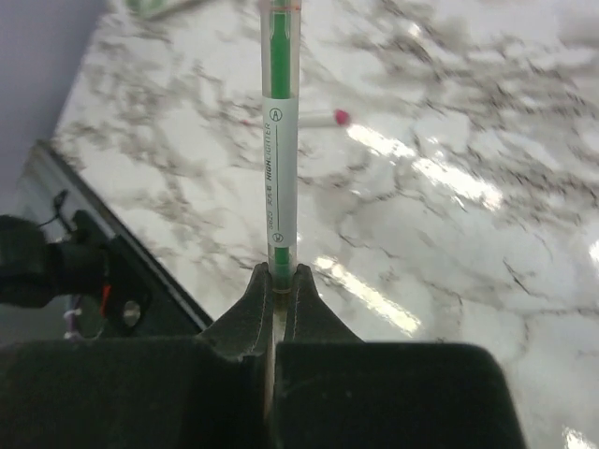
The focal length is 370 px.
how far away is point (429,147) from the highlighter pen at (280,140)
Give it in m. A rough figure will do. Number only. Answer: 0.21
Based on this photo, what's the distance between point (157,79) and the pink-tipped pen at (313,117) in m? A rough figure will do. Number only. Answer: 0.24
I want to know how far point (136,296) is from point (455,142). Give it in m. A rough figure will do. Number only. Answer: 0.38
Does point (136,296) appear deeper in the image than the highlighter pen at (280,140)? Answer: Yes.
Point (38,162) is it farther from camera than the pink-tipped pen at (313,117)? Answer: Yes.
Depth reading at point (157,79) in m? A rough figure will do. Number only. Answer: 0.45
which one is more distant point (197,156) or point (8,334) Answer: point (8,334)
